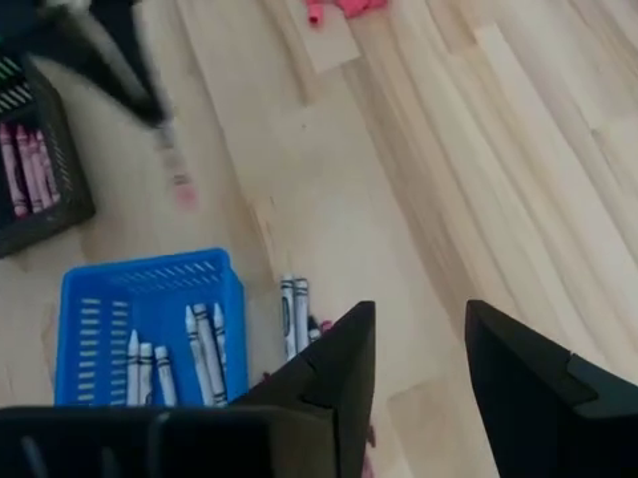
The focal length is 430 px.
On the horizontal axis of the image, the magenta crayon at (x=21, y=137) is positioned relative to the gripper on the left.
Compared with the blue basket at (x=122, y=296), the magenta crayon sits to the left in the photo.
Sliding the blue basket at (x=122, y=296) over to the magenta crayon would move it in the image in this vertical direction: up.
